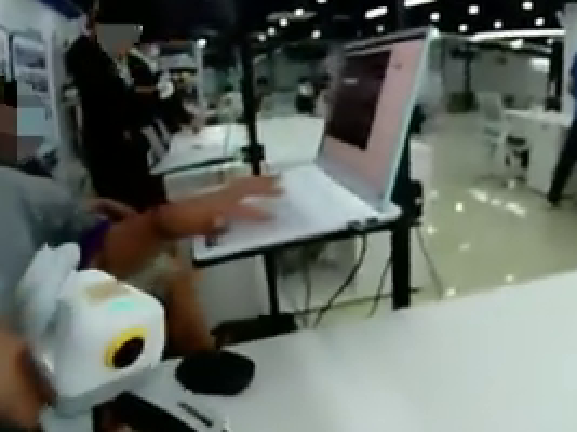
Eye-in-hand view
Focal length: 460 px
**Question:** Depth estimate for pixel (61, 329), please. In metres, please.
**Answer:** 0.208 m.

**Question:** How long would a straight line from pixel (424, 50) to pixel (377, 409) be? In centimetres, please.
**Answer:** 42.4 cm.

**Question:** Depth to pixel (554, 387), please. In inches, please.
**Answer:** 16.9 in.

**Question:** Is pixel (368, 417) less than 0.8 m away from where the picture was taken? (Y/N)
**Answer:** Y.

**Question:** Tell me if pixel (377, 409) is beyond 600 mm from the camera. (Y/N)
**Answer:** N.

